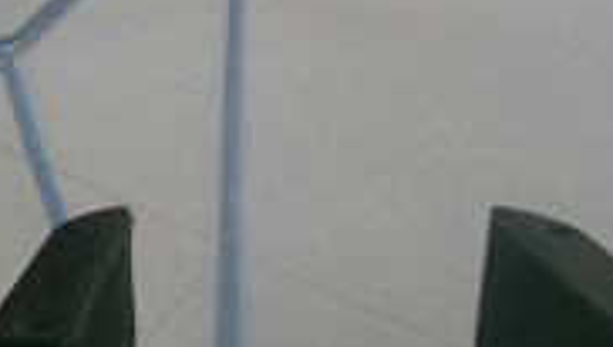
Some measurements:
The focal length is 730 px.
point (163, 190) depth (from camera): 24.4 centimetres
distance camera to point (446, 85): 27.6 centimetres
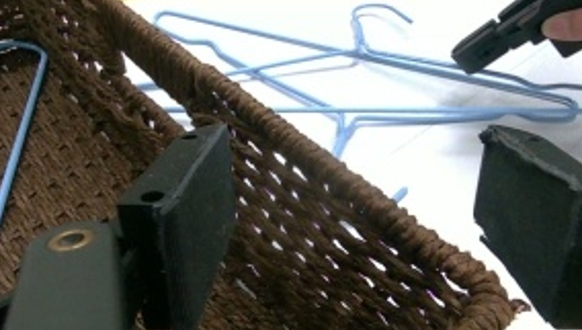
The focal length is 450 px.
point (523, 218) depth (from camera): 9.1 centimetres
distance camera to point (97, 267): 7.0 centimetres
